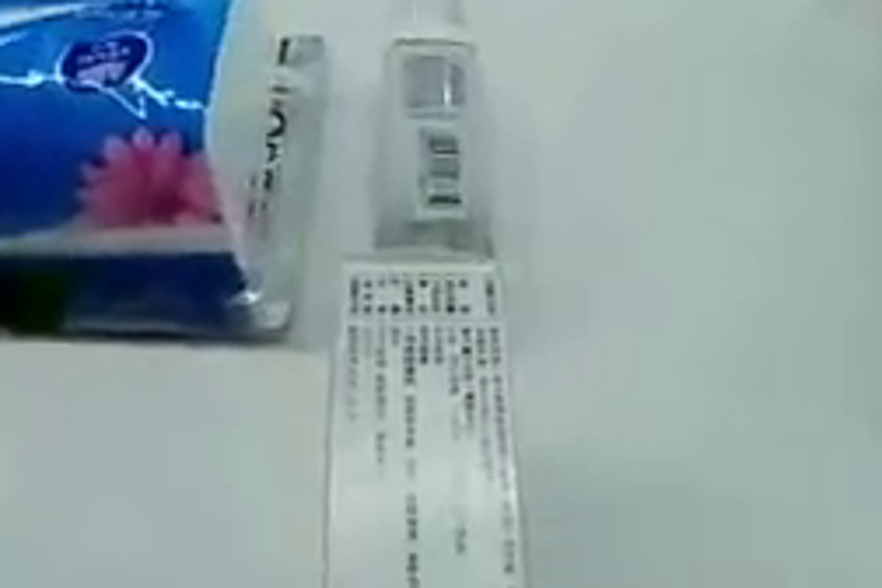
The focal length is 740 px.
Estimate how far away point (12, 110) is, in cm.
14.9
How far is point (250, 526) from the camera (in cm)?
15.9
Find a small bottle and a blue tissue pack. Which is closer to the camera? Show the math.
Small bottle: at (432, 155), depth ≈ 18.2 cm
Blue tissue pack: at (50, 103), depth ≈ 14.9 cm
Comparison: 14.9 < 18.2
Closer to the camera: blue tissue pack
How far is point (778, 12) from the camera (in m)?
0.286
